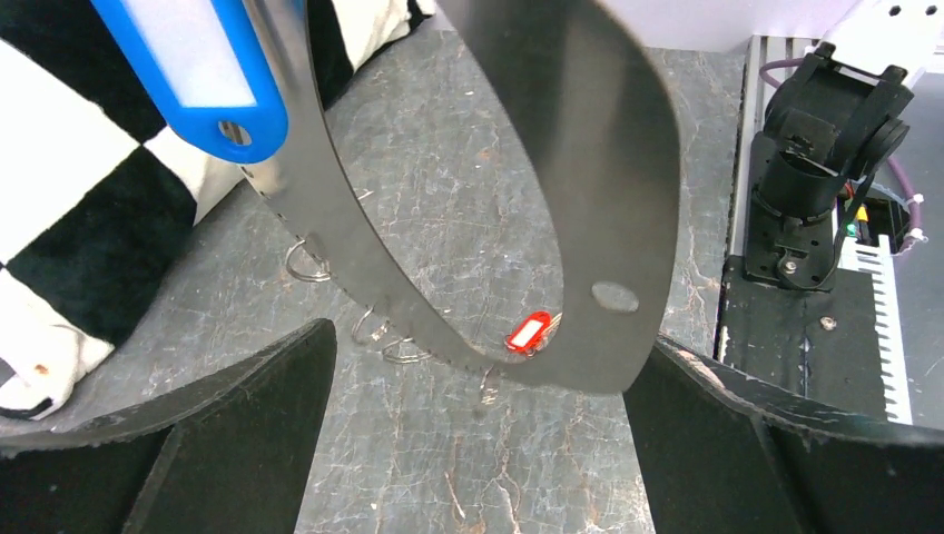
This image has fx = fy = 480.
Determine if the blue key at (198, 66) is positioned left of the end effector. (yes/no)
yes
How far does the camera sit from the blue key at (198, 66)? (in cm)
approximately 8 cm
